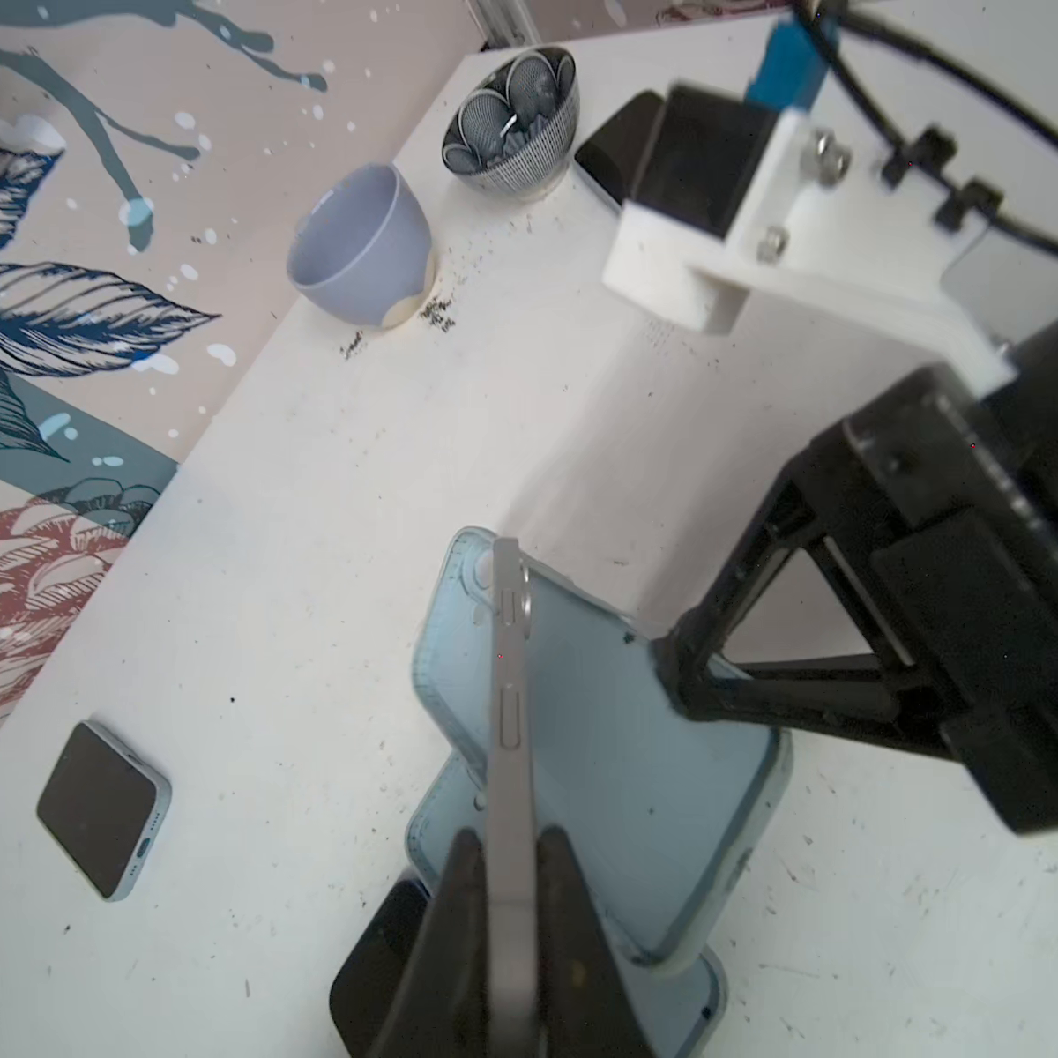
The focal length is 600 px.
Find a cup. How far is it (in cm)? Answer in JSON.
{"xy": [360, 262], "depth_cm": 42.8}
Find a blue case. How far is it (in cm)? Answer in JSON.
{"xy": [659, 791], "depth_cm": 16.8}
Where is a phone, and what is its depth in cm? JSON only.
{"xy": [107, 791], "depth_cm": 43.7}
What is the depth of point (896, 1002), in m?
0.197
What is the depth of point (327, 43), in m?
0.576
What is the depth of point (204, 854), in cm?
37.8
